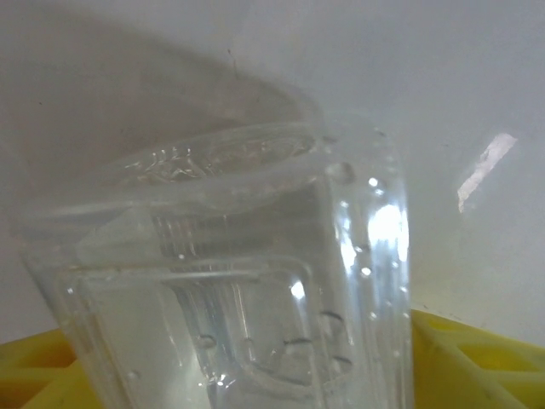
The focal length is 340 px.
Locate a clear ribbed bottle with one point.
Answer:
(256, 256)

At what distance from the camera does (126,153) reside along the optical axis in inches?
3.90

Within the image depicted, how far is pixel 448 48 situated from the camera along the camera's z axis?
0.250 ft

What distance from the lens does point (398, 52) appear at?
0.08 m

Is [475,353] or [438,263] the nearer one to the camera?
[475,353]

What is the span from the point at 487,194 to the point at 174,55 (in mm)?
89

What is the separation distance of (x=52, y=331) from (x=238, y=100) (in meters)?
0.07

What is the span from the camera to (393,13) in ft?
0.25

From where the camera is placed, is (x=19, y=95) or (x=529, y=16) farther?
(x=19, y=95)

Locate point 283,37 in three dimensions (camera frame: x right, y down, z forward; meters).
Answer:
(0.003, -0.041, 0.081)

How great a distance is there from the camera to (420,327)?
0.255 feet

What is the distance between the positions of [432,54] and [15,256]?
0.488ft

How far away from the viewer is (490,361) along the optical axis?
7.2 centimetres

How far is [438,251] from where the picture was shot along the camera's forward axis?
93mm

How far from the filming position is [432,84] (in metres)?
0.08

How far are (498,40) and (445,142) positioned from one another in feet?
0.08

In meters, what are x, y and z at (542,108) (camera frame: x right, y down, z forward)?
(0.063, -0.022, 0.077)
